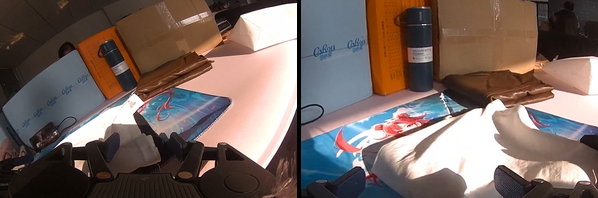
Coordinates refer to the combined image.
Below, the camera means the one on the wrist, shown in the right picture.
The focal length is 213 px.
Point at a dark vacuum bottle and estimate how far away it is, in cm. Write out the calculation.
Pixel: (420, 49)
Endpoints: (407, 50), (432, 48)
Apparent size = √((432 − 407)² + (50 − 48)²) = 25 px
Real size ≈ 6.3 cm
Distance from the camera = focal length × real size ÷ apparent size = 213 × 6.3 ÷ 25 = 53.7 cm
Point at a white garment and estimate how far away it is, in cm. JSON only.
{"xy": [458, 157], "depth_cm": 22.5}
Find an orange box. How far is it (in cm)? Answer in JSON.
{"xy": [387, 37], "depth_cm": 50.1}
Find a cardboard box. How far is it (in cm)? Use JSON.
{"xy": [487, 32], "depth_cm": 61.8}
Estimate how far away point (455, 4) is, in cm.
55.1
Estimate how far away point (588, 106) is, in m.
0.42
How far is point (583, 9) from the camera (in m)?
4.46
